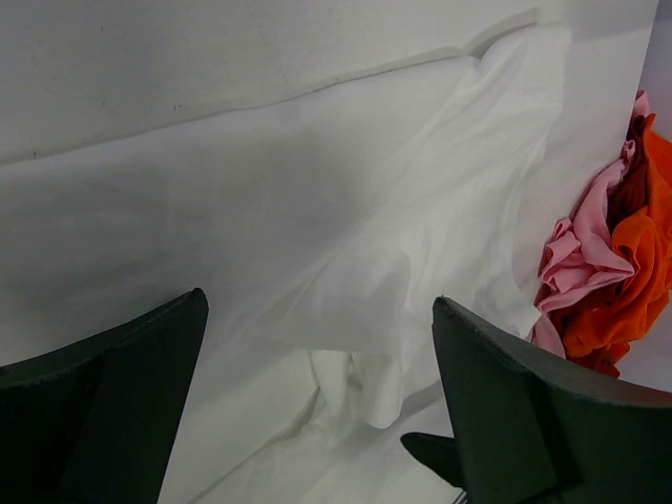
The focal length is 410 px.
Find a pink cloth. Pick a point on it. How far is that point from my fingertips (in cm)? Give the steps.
Where the fingertips would meet: pixel (318, 303), depth: about 14.9 cm
Pink cloth: pixel (582, 261), depth: about 40.4 cm
Forward = object depth - fingertip depth = 40.4 - 14.9 = 25.5 cm
Right of the fingertips: about 25.1 cm
Down from the fingertips: about -1.0 cm
Straight-line distance = sqrt(forward^2 + right^2 + down^2) = sqrt(25.5^2 + 25.1^2 + (-1.0)^2) = 35.8 cm
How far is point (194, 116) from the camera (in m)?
0.14
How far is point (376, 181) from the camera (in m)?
0.20
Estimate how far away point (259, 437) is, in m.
0.21
